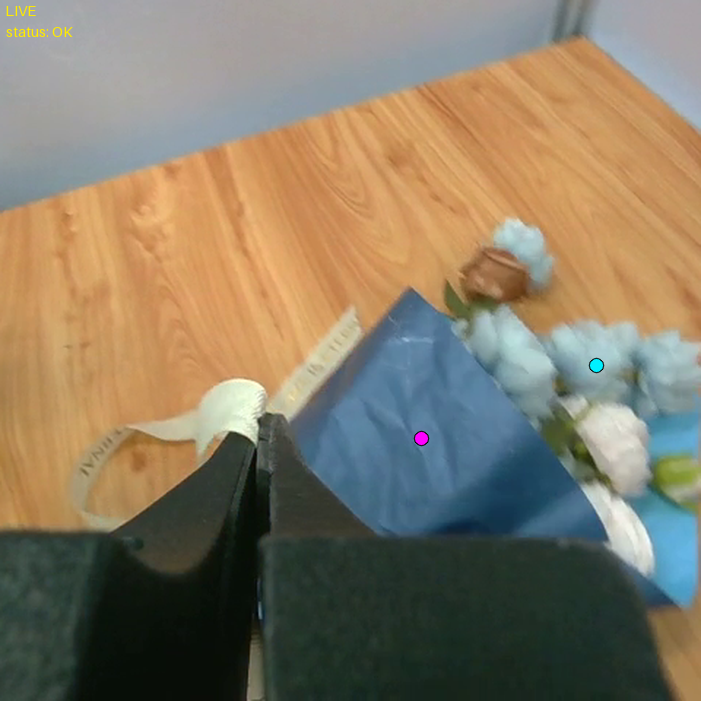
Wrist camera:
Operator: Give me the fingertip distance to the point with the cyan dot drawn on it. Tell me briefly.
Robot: Distance is 332 millimeters.
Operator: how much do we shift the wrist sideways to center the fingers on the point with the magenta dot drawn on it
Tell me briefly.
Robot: Best guess: 75 millimeters to the right.
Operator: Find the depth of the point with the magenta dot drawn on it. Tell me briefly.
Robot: The depth is 332 millimeters.
